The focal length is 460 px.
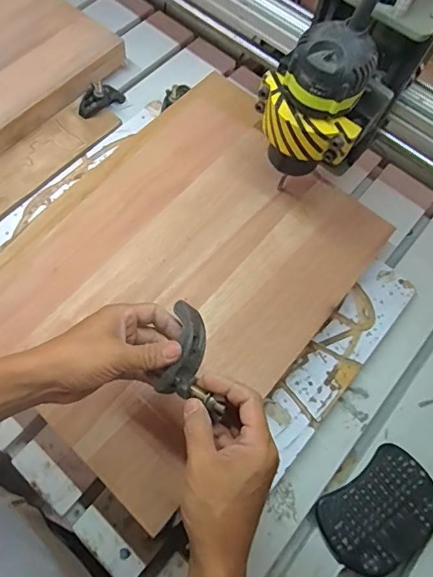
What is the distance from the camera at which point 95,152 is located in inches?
26.89

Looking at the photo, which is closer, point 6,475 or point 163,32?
point 6,475

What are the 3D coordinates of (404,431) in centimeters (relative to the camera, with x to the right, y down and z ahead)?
(23.2, 17.6, 60.4)

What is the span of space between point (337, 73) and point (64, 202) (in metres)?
0.38

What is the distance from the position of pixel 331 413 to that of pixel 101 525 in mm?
305

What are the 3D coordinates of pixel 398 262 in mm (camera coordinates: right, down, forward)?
(267, -40, 699)

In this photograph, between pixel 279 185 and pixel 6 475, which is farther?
pixel 6 475

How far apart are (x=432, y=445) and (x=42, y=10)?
2.869 ft

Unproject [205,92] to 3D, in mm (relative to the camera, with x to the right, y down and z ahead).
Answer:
(-17, -301, 685)

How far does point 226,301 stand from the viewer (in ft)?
1.89

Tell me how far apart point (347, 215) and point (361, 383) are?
223 mm

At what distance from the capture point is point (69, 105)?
70.5 cm

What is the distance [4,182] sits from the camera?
2.120 feet

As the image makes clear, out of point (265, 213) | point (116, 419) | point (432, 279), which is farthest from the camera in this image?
point (432, 279)

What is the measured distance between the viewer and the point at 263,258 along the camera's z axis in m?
0.60

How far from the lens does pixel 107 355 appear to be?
15.60 inches

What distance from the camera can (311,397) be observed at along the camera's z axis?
58.7 centimetres

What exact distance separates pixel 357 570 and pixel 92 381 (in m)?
0.36

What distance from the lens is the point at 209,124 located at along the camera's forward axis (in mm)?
665

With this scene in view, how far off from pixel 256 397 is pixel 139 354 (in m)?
0.11

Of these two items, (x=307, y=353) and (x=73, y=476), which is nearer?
(x=73, y=476)

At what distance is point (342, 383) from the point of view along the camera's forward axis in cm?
59.9

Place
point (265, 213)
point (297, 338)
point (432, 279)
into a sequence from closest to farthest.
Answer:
point (297, 338)
point (265, 213)
point (432, 279)
